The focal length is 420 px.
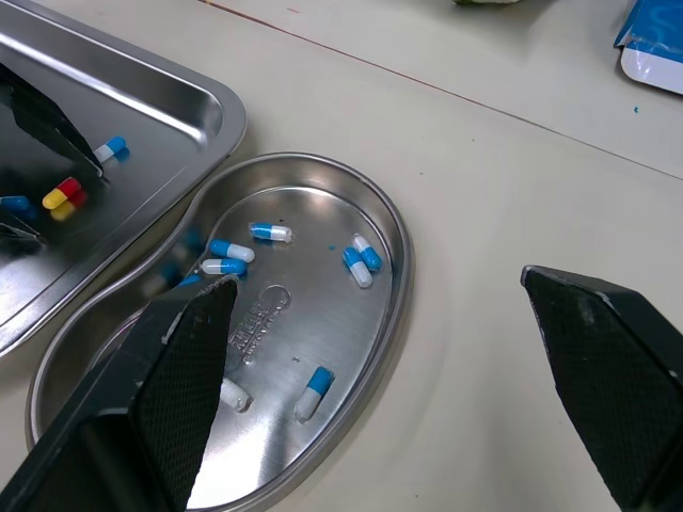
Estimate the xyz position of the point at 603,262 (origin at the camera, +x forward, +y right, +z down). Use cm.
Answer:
(20.8, 13.0, 0.3)

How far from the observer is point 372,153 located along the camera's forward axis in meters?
0.244

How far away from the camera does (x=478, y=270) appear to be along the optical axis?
0.659 ft

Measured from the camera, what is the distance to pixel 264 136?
9.75 inches

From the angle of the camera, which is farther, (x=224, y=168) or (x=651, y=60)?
(x=651, y=60)

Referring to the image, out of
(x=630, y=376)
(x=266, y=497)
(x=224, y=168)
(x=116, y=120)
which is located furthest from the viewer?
(x=116, y=120)

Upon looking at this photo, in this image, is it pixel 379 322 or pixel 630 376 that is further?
pixel 379 322

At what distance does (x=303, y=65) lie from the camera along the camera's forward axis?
293mm

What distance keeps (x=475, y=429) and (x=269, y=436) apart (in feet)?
0.258

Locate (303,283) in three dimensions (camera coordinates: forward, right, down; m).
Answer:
(0.196, -0.019, 0.012)

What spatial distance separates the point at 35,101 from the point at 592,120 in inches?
13.08

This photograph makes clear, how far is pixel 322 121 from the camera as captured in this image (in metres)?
0.258

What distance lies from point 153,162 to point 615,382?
24.1cm

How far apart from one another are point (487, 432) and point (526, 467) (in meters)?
0.017

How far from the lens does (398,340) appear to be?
17.1 centimetres

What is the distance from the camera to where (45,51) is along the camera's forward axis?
0.289 meters

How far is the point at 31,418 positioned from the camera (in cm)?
13.8

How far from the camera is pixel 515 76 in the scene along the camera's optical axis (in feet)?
0.981

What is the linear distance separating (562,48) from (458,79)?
0.104 metres

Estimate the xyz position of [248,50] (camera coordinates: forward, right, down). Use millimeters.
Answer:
(300, -70, -149)

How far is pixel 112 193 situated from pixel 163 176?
0.092 ft

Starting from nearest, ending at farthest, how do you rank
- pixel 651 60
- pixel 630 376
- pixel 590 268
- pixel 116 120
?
1. pixel 630 376
2. pixel 590 268
3. pixel 116 120
4. pixel 651 60

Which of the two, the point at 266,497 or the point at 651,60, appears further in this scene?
the point at 651,60
